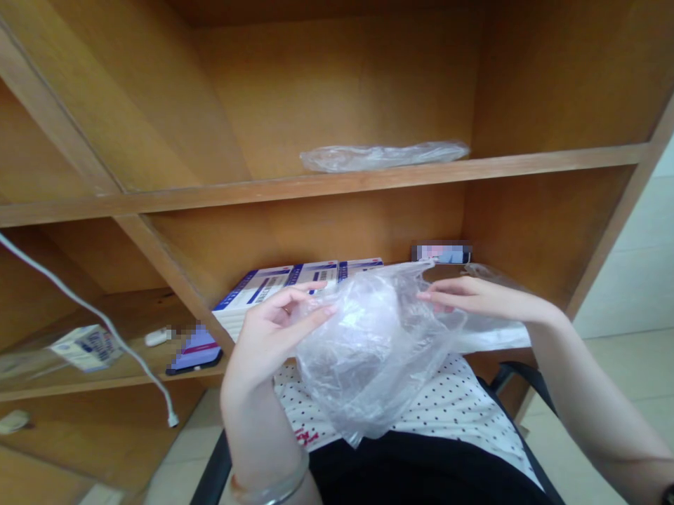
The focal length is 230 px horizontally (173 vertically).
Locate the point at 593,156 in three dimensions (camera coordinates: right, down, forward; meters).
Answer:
(0.255, -0.127, 0.201)

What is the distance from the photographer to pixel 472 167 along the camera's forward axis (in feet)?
0.697

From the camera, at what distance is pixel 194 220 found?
0.324m

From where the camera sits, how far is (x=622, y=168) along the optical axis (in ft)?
0.721

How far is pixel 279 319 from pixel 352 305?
0.078 m

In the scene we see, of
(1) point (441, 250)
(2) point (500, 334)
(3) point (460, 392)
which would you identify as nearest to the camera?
(2) point (500, 334)

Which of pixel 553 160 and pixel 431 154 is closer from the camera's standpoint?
pixel 553 160

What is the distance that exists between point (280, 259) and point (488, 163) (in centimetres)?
54.8

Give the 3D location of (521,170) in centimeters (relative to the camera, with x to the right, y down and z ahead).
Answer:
(18.7, -11.1, 21.4)

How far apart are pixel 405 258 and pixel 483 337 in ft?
1.241

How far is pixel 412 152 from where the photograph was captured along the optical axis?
0.298 meters

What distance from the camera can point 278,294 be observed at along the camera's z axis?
232mm

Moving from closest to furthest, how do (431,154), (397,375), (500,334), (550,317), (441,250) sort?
1. (550,317)
2. (397,375)
3. (431,154)
4. (500,334)
5. (441,250)

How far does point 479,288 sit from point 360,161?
0.265 m

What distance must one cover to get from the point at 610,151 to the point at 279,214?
0.595 metres

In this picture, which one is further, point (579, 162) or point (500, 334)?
point (500, 334)

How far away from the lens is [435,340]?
285 mm

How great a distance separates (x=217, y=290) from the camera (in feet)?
1.129

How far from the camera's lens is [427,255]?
2.095 ft

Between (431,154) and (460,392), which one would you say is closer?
(431,154)

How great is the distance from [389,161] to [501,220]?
334 millimetres

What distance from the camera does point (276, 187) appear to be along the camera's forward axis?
0.228 metres

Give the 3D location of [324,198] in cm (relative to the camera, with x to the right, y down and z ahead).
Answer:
(-2.8, -18.5, 60.3)
